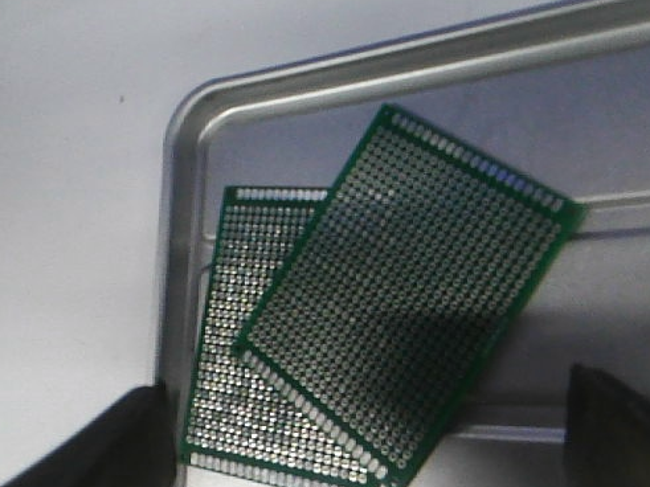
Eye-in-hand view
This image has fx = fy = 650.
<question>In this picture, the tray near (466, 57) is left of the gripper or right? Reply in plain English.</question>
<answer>I'd say right.</answer>
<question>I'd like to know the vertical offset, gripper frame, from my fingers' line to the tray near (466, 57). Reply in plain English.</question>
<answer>Approximately 6 cm up.</answer>
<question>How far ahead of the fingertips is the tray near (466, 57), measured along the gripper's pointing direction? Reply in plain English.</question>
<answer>8 cm more.</answer>
